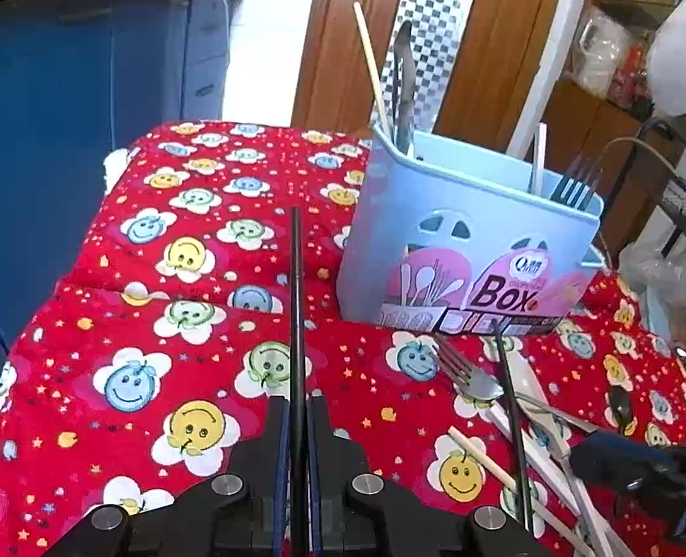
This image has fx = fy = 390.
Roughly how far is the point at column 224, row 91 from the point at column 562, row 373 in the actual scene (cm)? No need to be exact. About 155 centimetres.
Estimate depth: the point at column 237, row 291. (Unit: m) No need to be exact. About 0.25 metres.
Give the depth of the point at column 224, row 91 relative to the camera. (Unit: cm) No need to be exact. About 140 centimetres.
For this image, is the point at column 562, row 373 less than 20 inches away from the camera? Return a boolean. True
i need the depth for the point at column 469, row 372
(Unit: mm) About 224 millimetres.
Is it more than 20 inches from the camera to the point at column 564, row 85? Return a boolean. True
